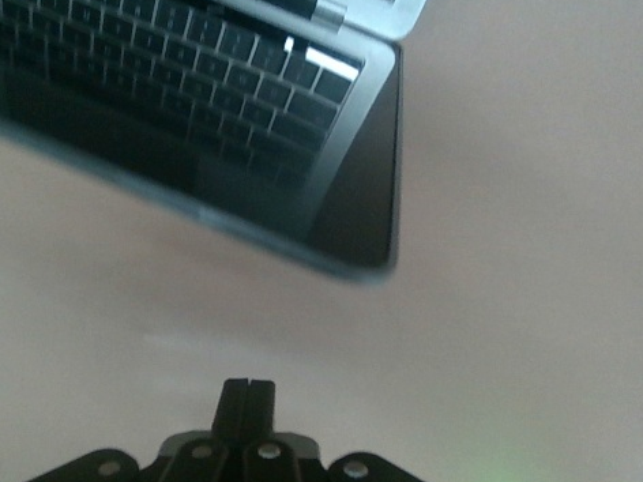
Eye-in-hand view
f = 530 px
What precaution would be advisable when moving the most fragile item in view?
Grip gently and avoid pressing the screen.

The point at [162, 71] — depth? A rough figure will do.
~287 mm

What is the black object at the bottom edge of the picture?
A robotic gripper.

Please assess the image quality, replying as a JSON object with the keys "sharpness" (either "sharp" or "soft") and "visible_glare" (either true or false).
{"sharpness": "soft", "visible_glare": true}

